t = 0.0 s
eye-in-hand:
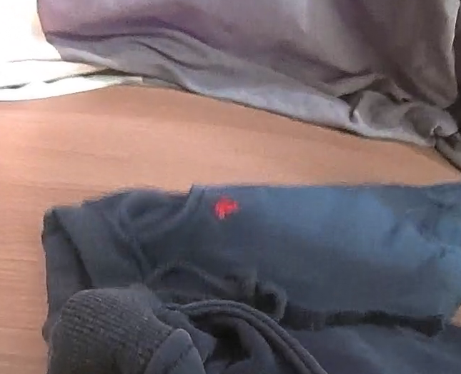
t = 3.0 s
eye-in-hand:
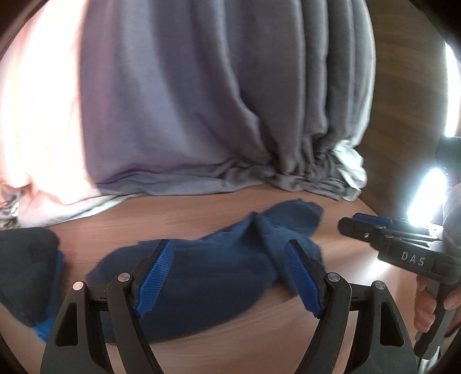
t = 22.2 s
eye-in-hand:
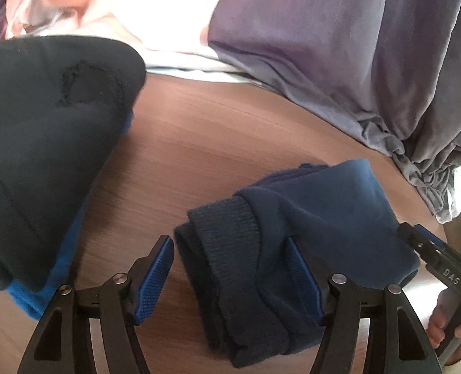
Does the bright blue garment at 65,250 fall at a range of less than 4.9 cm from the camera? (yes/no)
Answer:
no
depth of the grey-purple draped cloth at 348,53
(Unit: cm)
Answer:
22.6 cm
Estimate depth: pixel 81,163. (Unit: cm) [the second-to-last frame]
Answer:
33.1 cm
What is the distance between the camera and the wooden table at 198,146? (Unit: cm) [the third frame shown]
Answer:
20.8 cm
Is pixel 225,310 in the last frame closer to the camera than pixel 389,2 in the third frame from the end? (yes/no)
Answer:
yes
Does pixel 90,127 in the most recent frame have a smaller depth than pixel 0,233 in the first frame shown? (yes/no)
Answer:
yes
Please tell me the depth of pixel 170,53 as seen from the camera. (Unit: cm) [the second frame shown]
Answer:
26.1 cm
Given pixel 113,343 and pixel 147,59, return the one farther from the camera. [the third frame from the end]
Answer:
pixel 147,59
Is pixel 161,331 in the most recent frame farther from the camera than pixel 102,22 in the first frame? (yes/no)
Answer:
no
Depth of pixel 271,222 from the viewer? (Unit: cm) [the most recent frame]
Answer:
11.4 cm
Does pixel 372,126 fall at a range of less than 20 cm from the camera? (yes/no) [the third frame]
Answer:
no
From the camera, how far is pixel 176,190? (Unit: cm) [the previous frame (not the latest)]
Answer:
45.2 cm
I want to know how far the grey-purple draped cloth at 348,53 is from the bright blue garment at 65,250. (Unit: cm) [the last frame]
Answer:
40.0 cm
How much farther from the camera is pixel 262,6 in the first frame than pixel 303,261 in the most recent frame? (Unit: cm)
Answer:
32.9 cm
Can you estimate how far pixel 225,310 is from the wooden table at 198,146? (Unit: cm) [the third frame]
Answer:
15.9 cm
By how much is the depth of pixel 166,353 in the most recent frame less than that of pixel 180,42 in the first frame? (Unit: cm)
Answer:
37.8 cm
